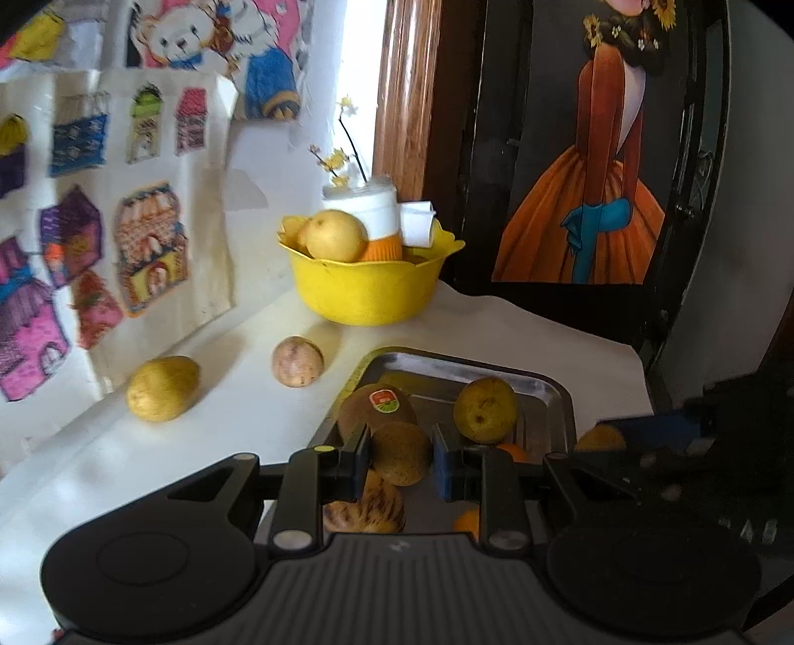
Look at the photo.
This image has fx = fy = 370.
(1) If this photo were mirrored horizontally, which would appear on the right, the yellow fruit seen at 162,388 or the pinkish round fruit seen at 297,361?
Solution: the yellow fruit
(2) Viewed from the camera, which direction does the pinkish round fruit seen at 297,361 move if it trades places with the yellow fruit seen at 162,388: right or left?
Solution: left
